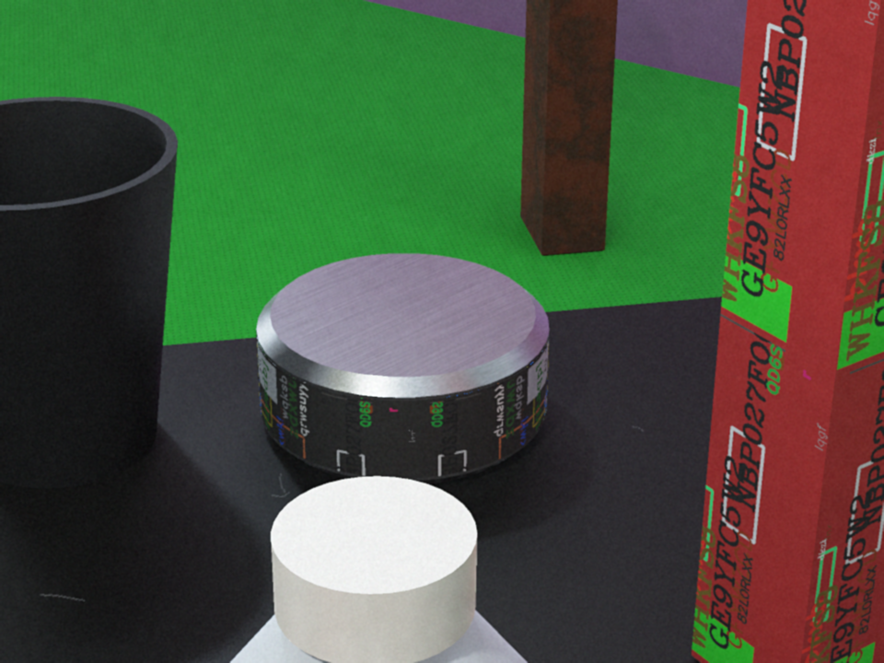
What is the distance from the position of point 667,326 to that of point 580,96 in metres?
2.125

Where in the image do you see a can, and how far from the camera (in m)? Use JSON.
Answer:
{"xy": [402, 367], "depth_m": 0.513}

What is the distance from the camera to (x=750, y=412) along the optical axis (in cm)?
41.4

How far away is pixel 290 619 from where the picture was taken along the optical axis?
269 millimetres

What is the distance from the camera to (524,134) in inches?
112.48

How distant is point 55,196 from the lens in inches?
21.49

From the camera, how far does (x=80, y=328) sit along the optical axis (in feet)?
1.625

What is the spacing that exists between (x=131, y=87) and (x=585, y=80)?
1073mm

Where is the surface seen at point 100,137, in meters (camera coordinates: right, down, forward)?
(-0.098, -0.056, 0.537)

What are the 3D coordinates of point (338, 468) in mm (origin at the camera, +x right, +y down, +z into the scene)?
(-29, 38, 522)

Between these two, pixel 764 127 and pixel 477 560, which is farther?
pixel 477 560

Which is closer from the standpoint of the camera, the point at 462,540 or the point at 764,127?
the point at 462,540

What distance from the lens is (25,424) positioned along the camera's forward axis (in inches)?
20.07

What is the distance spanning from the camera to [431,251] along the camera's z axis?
9.287 feet

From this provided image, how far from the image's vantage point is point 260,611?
1.554 ft

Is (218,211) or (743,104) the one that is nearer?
(743,104)

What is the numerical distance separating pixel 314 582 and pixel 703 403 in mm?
319

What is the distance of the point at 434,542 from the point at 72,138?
30.1 cm
